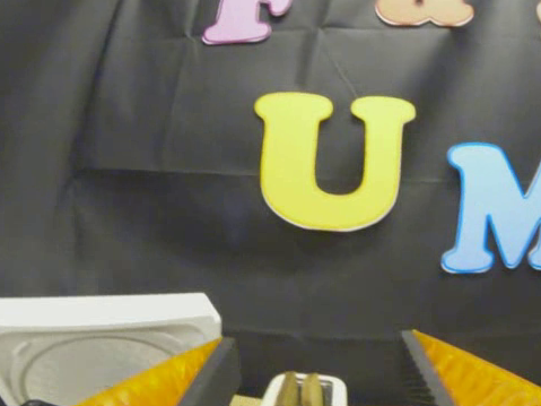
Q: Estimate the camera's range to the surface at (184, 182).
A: The camera is 84.8 centimeters from the surface at (184, 182).
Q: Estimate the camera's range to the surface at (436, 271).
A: The camera is 71.4 centimeters from the surface at (436, 271).
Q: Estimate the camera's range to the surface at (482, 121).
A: The camera is 69.5 centimeters from the surface at (482, 121).
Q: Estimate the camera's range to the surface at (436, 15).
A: The camera is 72.4 centimeters from the surface at (436, 15).
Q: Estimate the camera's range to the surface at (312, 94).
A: The camera is 80.2 centimeters from the surface at (312, 94).
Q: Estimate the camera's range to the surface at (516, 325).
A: The camera is 65.5 centimeters from the surface at (516, 325).
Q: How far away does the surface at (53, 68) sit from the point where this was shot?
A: About 77.7 centimeters.
